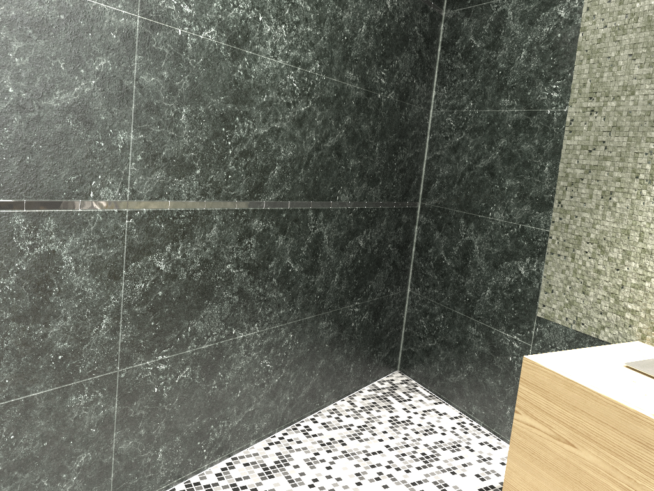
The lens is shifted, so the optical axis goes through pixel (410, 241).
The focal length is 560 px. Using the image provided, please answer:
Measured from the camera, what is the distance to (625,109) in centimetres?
226

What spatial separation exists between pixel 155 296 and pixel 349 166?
1.15 metres

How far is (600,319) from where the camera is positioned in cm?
233

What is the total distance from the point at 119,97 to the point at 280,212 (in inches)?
32.2

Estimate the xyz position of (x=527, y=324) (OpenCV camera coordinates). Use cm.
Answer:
(56, 40, 267)

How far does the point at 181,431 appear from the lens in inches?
81.4

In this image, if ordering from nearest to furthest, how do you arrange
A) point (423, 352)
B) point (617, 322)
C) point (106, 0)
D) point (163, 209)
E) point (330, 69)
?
point (106, 0)
point (163, 209)
point (617, 322)
point (330, 69)
point (423, 352)

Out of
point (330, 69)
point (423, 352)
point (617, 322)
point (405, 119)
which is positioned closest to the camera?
point (617, 322)

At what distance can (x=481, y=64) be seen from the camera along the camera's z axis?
9.77 ft

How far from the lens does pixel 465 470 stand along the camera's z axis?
2466 millimetres

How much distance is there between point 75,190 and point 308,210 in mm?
1037

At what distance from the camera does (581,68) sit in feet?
8.01

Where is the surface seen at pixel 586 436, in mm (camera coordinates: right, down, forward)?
(507, 564, 1611)

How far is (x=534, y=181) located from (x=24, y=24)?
2015 millimetres

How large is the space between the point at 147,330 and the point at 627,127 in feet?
6.39

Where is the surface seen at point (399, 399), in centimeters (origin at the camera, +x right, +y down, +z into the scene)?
(-6, 88, 311)

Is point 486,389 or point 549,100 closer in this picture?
point 549,100

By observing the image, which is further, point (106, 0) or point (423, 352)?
point (423, 352)

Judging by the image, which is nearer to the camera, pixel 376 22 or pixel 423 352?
pixel 376 22

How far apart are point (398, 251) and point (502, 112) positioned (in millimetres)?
1002

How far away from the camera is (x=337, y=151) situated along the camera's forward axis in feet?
8.54

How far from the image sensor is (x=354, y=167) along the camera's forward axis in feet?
9.01

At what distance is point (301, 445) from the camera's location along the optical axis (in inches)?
98.2
